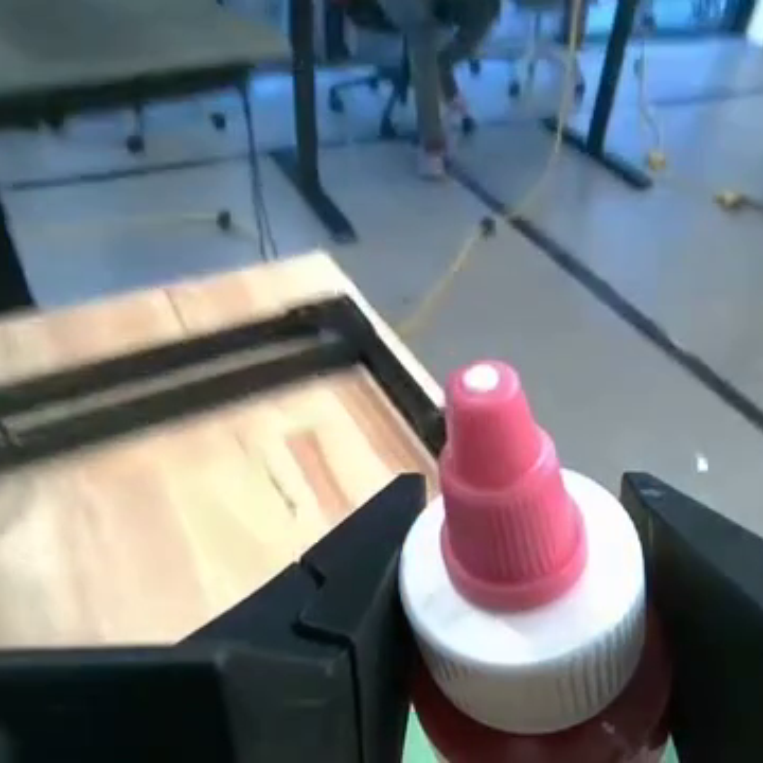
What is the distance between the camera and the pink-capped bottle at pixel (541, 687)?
7.2 cm

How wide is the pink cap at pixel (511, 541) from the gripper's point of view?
1.2 cm

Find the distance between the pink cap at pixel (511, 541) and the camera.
6.8 cm

